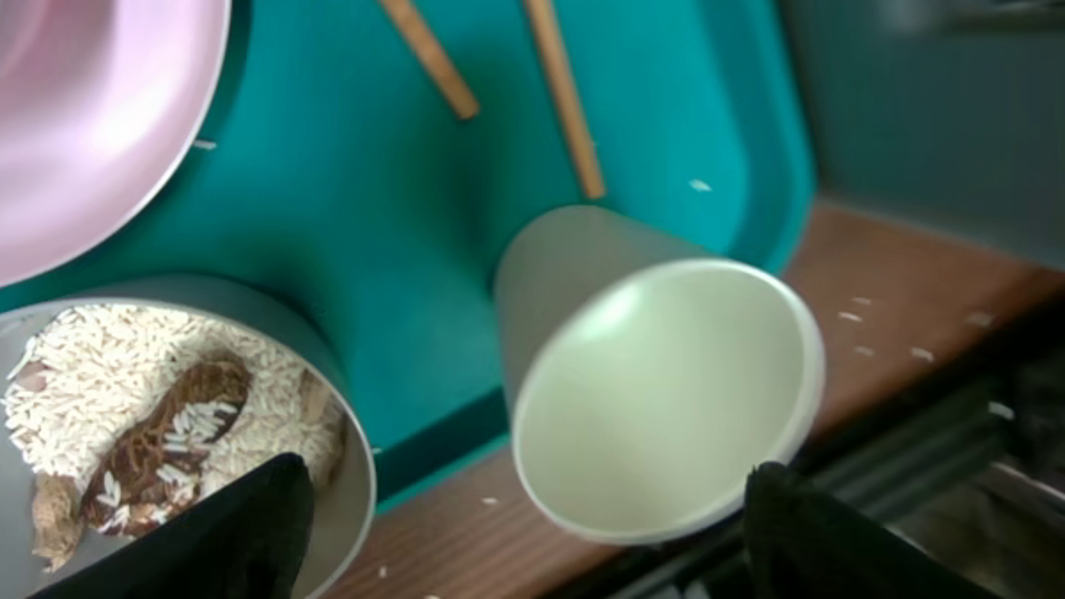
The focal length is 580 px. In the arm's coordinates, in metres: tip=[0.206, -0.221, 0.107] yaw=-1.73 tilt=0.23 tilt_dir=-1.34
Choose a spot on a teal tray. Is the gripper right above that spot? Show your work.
Teal tray: at (355, 206)
Where the gripper would land: (458, 264)
Offset right in the image: about -0.032 m
Offset up in the image: about 0.022 m
Image right, in the arm's axes = (cos(yaw), sin(yaw)) = (cos(-1.73), sin(-1.73)) = (-0.159, -0.987)
Image up, in the arm's axes = (-sin(yaw), cos(yaw)) = (0.987, -0.159)
Move = offset right * image right + offset up * image up = -0.032 * (-0.159, -0.987) + 0.022 * (0.987, -0.159) = (0.027, 0.028) m
Target = tip + move = (0.206, -0.221) + (0.027, 0.028) = (0.233, -0.193) m
Length of the move = sqrt(0.027^2 + 0.028^2) = 0.039 m
Lined up (within 0.02 m)? 0.039 >= 0.02, so no
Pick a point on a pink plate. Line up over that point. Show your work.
Pink plate: at (91, 77)
Where the gripper would land: (458, 264)
Offset right in the image: about -0.094 m
Offset up in the image: about 0.061 m
Image right, in the arm's axes = (cos(yaw), sin(yaw)) = (cos(-1.73), sin(-1.73)) = (-0.159, -0.987)
Image up, in the arm's axes = (-sin(yaw), cos(yaw)) = (0.987, -0.159)
Move = offset right * image right + offset up * image up = -0.094 * (-0.159, -0.987) + 0.061 * (0.987, -0.159) = (0.075, 0.083) m
Target = tip + move = (0.206, -0.221) + (0.075, 0.083) = (0.281, -0.138) m
Length of the move = sqrt(0.075^2 + 0.083^2) = 0.112 m
Lined up before the move (within 0.02 m)? 0.112 >= 0.02, so no
